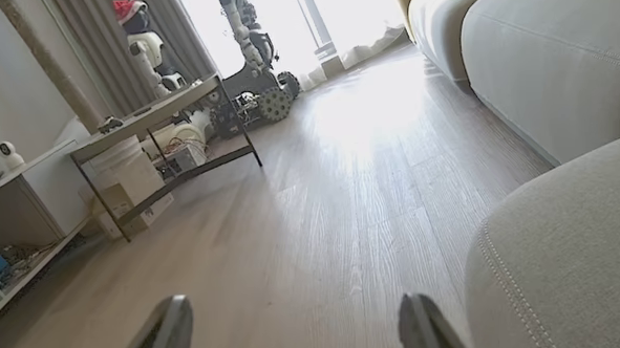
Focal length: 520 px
**Camera distance of the surface at <63, 42> in metres? A rough figure will do.**
Around 3.8 m.

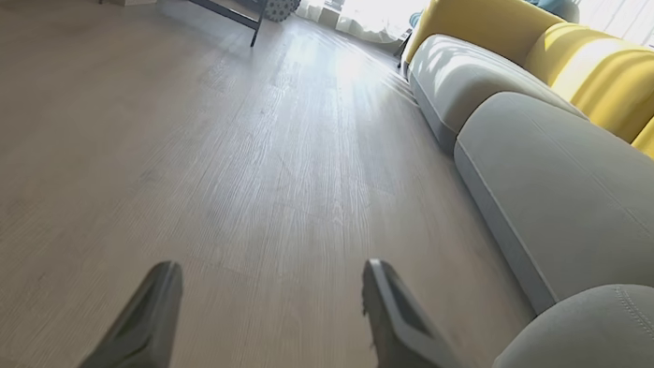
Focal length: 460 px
**Camera distance of the surface at <632, 288> in metres? A rough figure will do.**
Around 0.6 m.

